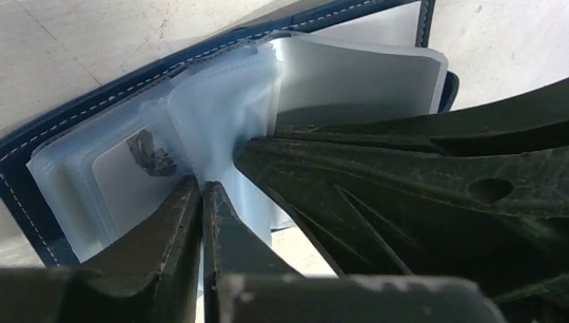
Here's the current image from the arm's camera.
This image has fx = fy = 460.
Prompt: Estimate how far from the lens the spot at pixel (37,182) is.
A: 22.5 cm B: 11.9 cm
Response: B

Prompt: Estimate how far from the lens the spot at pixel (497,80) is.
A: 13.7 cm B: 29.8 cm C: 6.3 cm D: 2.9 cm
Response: B

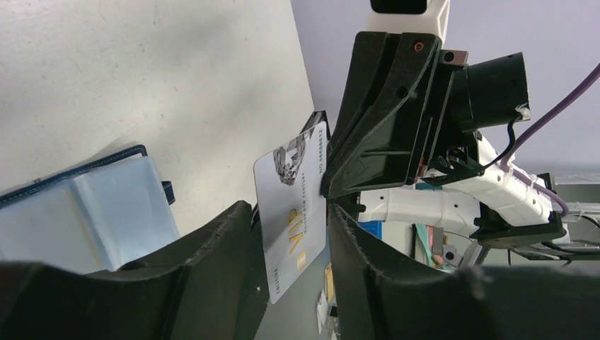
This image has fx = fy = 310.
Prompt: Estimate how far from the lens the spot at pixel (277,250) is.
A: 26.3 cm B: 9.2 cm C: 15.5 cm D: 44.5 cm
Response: C

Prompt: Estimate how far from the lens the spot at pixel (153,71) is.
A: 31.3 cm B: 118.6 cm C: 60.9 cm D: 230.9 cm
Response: A

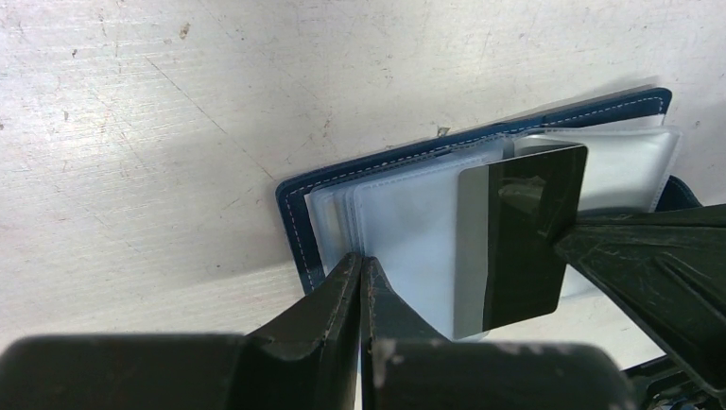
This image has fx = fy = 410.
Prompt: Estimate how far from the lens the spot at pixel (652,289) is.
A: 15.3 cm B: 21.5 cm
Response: A

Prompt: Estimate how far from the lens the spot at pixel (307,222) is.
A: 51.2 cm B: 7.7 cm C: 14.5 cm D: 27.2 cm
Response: C

